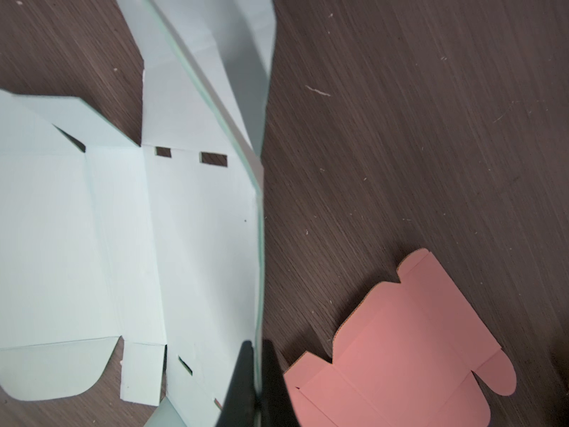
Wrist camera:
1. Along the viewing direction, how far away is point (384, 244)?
24.2 cm
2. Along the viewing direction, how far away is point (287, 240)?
21.5 cm
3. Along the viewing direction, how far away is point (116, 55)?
16.2 cm
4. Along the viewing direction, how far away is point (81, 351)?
17.1 cm
